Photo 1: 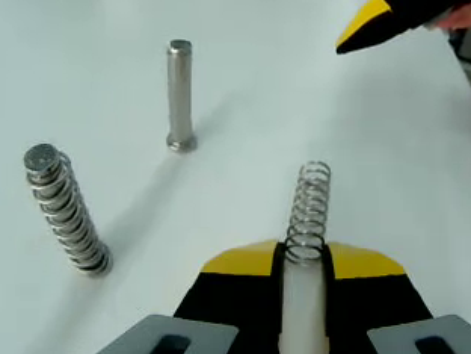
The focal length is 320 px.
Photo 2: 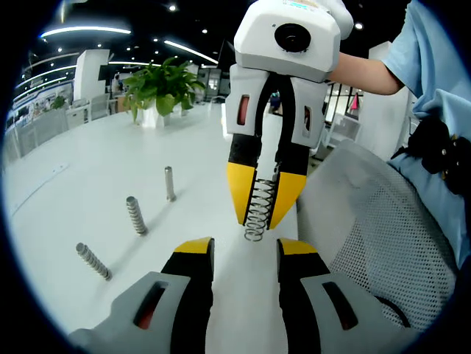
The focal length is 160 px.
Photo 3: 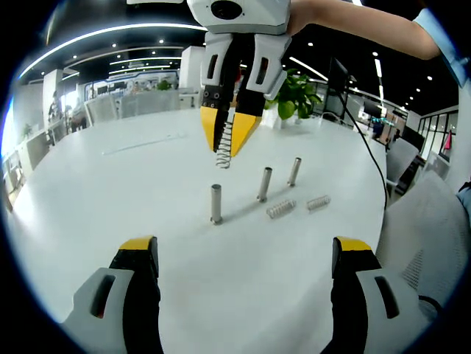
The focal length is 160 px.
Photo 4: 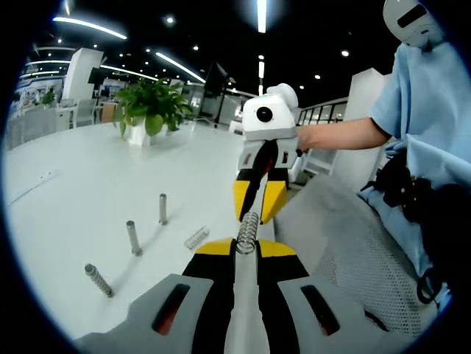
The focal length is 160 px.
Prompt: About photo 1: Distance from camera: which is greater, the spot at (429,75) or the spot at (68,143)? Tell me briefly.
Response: The spot at (429,75) is more distant.

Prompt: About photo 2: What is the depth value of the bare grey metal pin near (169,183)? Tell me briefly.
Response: 21.9 cm or so.

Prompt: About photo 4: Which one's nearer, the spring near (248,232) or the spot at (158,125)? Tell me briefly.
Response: The spring near (248,232) sits closer.

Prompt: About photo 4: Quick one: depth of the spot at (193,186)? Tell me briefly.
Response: It's 39.7 cm away.

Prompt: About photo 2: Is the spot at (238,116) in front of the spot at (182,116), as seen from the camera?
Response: yes

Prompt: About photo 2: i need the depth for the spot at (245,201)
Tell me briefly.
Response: Depth: 11.1 cm.

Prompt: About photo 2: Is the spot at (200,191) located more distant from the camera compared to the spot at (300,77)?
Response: yes

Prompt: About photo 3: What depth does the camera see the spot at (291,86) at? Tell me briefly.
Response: Its depth is about 53.4 cm.

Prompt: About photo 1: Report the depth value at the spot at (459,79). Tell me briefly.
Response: Its depth is about 26.7 cm.

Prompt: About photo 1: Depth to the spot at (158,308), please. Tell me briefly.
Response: About 11.2 cm.

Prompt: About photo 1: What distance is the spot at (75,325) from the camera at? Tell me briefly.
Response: Looks like 10.1 cm.

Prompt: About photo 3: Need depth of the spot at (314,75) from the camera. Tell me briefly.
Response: 484.6 cm from the camera.

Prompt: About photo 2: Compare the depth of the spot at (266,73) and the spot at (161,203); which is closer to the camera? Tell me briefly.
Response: The spot at (266,73) is closer.

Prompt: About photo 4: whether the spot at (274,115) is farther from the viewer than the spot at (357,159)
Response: no

